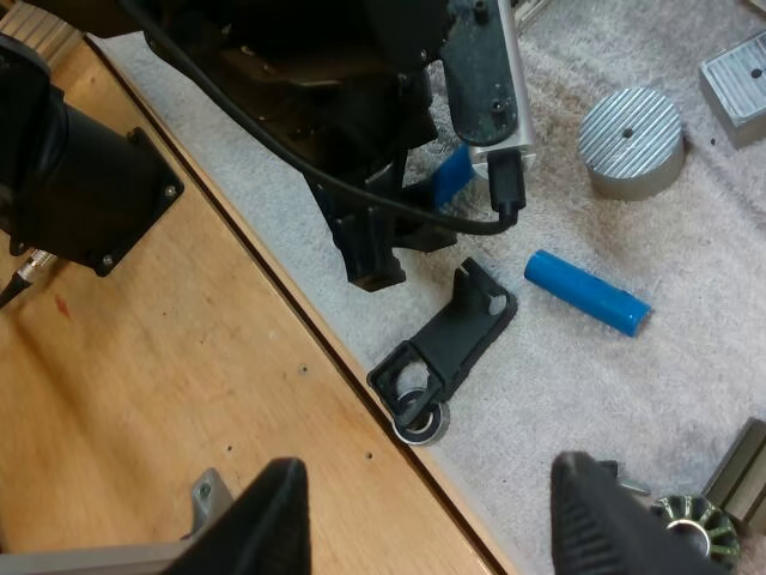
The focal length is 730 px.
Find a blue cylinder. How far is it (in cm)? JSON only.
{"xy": [605, 302], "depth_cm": 36.3}
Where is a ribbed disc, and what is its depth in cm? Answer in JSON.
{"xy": [631, 138], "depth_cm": 36.6}
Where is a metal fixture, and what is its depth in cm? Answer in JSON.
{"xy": [689, 515], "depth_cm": 30.4}
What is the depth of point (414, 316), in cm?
42.4
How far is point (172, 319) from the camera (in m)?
0.504
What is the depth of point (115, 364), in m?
0.517
